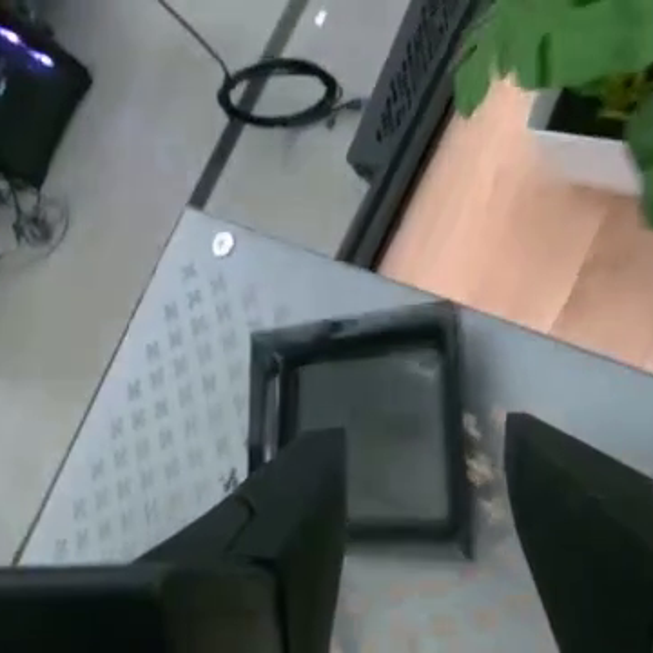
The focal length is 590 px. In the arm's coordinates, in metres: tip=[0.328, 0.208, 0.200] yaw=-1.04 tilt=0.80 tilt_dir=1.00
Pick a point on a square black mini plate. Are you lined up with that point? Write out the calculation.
Square black mini plate: pixel (361, 436)
Spot straight below the gripper: (487, 465)
Offset right in the image ≈ -0.036 m
Offset up in the image ≈ 0.010 m
Image right, in the arm's axes = (cos(yaw), sin(yaw)) = (cos(-1.04), sin(-1.04)) = (0.506, -0.862)
Image up, in the arm's axes = (-sin(yaw), cos(yaw)) = (0.862, 0.506)
Move = offset right × image right + offset up × image up = -0.036 × (0.506, -0.862) + 0.010 × (0.862, 0.506) = (-0.010, 0.036) m
Target = tip + move = (0.328, 0.208) + (-0.010, 0.036) = (0.318, 0.244) m
Distance to move = √((-0.010)² + 0.036²) = 0.037 m
Lined up (within 0.02 m)? 0.037 ≥ 0.02, so no
